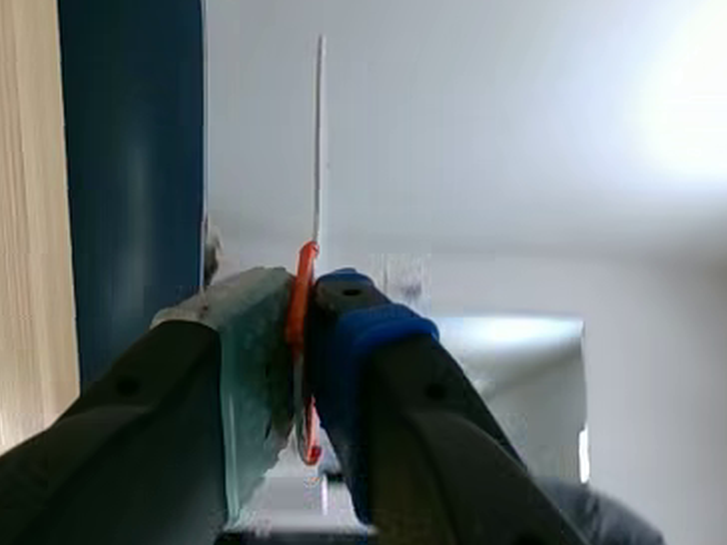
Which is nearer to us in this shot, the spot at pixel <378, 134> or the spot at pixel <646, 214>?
The spot at pixel <378, 134>

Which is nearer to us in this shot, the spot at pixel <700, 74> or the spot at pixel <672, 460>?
The spot at pixel <700, 74>

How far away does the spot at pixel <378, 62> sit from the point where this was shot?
1.83 m

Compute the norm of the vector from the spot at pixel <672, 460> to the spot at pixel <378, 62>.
1.84 m

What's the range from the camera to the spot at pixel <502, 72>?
1.83 m

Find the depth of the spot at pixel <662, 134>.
2.04 m

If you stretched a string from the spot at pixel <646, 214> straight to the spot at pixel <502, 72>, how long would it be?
0.95 m

